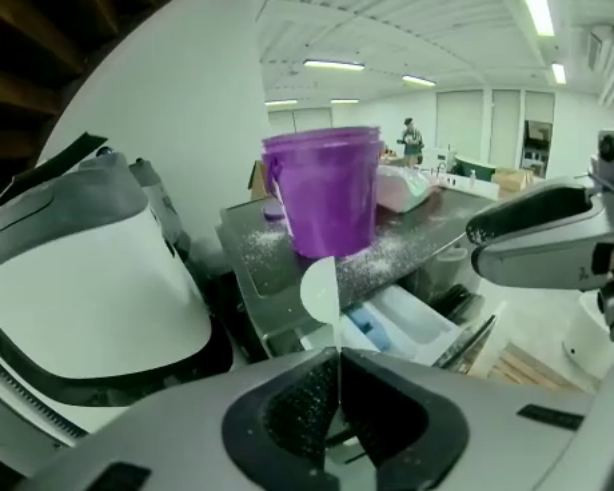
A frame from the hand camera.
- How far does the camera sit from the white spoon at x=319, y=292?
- about 0.134 m
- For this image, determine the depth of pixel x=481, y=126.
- about 3.380 m
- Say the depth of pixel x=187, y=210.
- about 1.407 m
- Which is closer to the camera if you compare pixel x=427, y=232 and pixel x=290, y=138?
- pixel x=290, y=138
